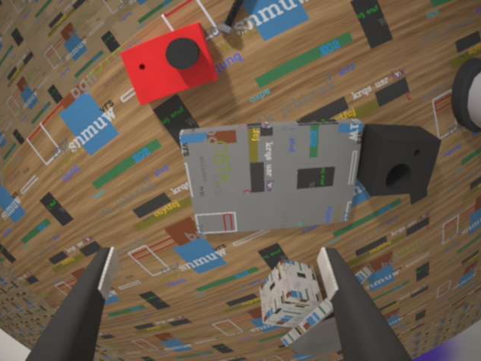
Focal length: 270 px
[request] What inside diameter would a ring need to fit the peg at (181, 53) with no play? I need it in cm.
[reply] 2.5 centimetres
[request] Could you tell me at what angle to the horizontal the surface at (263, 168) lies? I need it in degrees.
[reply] 0 deg
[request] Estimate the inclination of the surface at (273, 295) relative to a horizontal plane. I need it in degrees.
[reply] 90 deg
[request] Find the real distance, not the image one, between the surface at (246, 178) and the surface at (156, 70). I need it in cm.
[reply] 13.2 centimetres
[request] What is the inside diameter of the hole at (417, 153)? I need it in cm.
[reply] 0.8 centimetres
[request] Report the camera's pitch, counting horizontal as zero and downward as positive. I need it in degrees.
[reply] 60 deg
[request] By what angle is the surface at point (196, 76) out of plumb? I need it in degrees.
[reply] 90 deg
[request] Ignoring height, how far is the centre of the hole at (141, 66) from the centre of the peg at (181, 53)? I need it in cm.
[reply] 3.7 centimetres
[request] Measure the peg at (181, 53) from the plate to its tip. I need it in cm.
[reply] 1.3 centimetres
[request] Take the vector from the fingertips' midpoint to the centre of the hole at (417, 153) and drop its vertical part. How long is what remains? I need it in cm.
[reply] 18.8 centimetres
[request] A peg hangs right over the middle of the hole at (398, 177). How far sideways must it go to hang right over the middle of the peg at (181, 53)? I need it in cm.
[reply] 22.8 centimetres
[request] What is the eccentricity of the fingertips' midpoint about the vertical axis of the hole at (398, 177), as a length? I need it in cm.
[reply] 17.5 centimetres
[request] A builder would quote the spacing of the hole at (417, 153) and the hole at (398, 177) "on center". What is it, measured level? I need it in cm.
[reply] 3.1 centimetres
